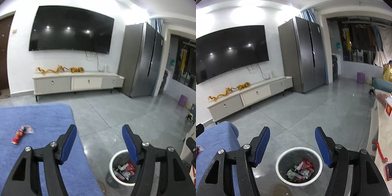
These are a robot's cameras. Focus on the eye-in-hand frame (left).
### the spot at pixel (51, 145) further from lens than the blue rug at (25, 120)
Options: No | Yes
No

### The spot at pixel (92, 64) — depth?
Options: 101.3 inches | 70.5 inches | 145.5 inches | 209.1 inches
70.5 inches

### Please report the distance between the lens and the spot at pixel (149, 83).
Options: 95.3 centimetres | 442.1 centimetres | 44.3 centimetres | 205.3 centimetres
205.3 centimetres

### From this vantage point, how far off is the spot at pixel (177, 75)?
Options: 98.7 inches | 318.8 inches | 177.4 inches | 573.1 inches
98.7 inches

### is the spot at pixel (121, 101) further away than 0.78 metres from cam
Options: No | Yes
Yes

